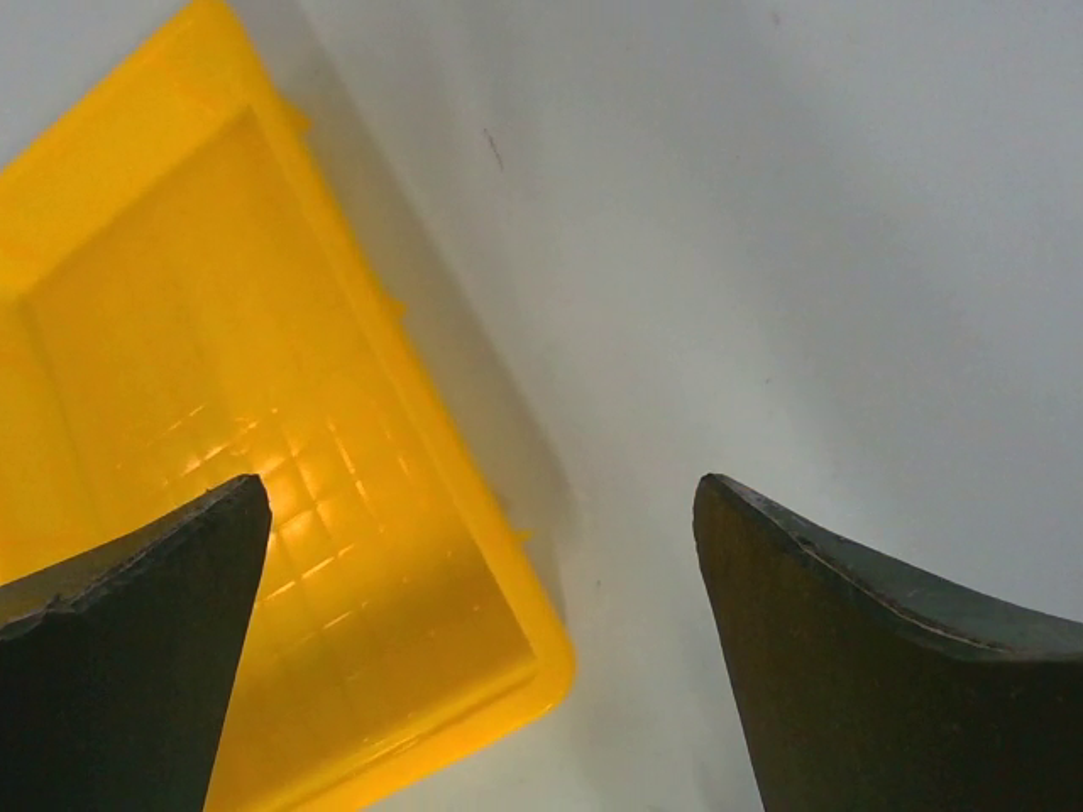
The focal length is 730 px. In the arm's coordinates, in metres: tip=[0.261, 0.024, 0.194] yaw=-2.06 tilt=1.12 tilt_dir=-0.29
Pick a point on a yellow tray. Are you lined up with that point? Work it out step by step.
Yellow tray: at (164, 347)
Where the gripper would land if lowered vertically: (638, 525)
Gap right in the image ≈ -0.262 m
Gap up in the image ≈ 0.103 m
Image right, in the arm's axes = (cos(yaw), sin(yaw)) = (cos(-2.06), sin(-2.06)) = (-0.470, -0.883)
Image up, in the arm's axes = (-sin(yaw), cos(yaw)) = (0.883, -0.470)
Move = gap right × image right + gap up × image up = -0.262 × (-0.470, -0.883) + 0.103 × (0.883, -0.470) = (0.214, 0.183) m
Target = tip + move = (0.261, 0.024) + (0.214, 0.183) = (0.475, 0.207) m
Length of the move = √(0.214² + 0.183²) = 0.282 m
Lined up (within 0.02 m)? 0.282 ≥ 0.02, so no
